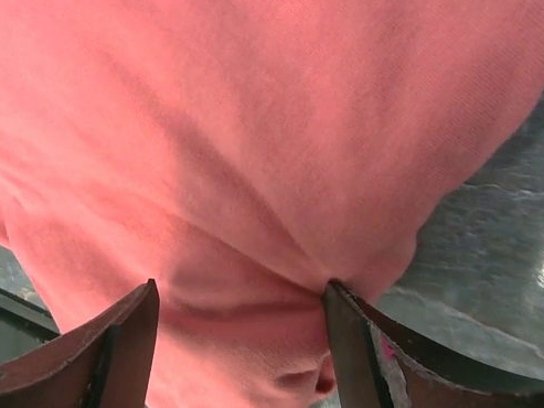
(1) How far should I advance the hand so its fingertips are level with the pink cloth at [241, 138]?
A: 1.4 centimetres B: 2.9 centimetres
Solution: B
